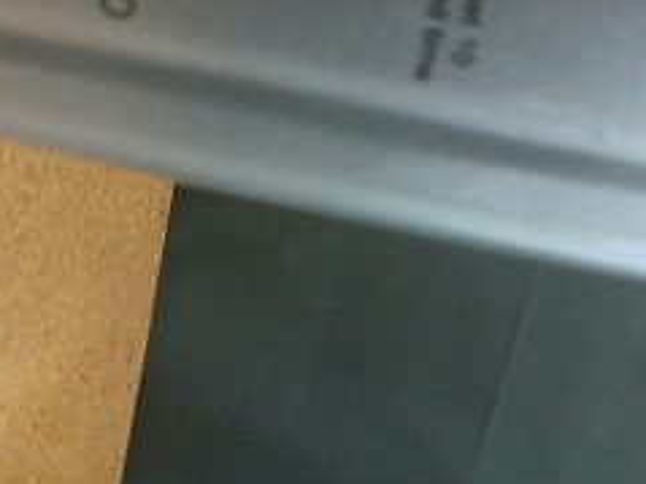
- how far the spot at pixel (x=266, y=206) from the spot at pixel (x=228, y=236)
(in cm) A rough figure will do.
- Roughly 3 cm.
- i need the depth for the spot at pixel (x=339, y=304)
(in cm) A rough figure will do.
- Roughly 43 cm.
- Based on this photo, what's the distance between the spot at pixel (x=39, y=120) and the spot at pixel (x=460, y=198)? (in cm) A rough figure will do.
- Roughly 3 cm.
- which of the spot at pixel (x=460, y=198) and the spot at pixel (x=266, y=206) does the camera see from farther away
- The spot at pixel (x=266, y=206).
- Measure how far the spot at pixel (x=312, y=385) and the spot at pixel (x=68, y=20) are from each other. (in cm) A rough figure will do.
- Roughly 40 cm.
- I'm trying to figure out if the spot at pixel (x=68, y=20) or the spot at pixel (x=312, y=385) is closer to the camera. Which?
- The spot at pixel (x=68, y=20).
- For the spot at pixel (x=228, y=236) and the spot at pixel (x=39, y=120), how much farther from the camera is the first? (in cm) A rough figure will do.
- Roughly 37 cm.
